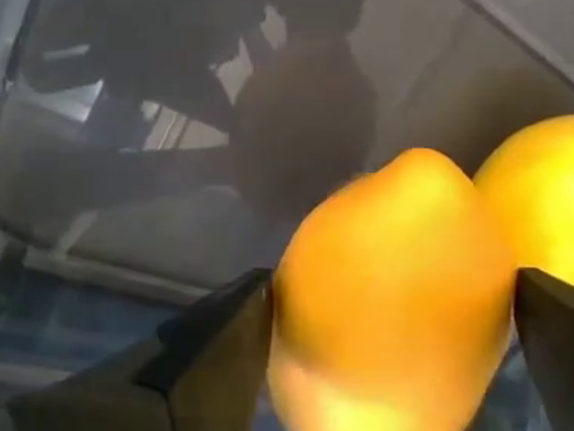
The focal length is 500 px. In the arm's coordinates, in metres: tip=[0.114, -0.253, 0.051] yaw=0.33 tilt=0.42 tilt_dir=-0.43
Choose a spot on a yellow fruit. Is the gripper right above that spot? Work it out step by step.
Yellow fruit: at (393, 281)
Going straight down, the gripper lands at: (400, 294)
Gap right in the picture ≈ -0.006 m
Gap up in the picture ≈ 0.014 m
Picture right, in the arm's axes = (cos(yaw), sin(yaw)) = (cos(0.33), sin(0.33)) = (0.946, 0.324)
Picture up, in the arm's axes = (-sin(yaw), cos(yaw)) = (-0.324, 0.946)
Move = gap right × picture right + gap up × picture up = -0.006 × (0.946, 0.324) + 0.014 × (-0.324, 0.946) = (-0.010, 0.011) m
New position = tip + move = (0.114, -0.253) + (-0.010, 0.011) = (0.104, -0.242) m
Length of the move = √((-0.010)² + 0.011²) = 0.015 m
Lined up (within 0.02 m)? 0.015 < 0.02, so yes
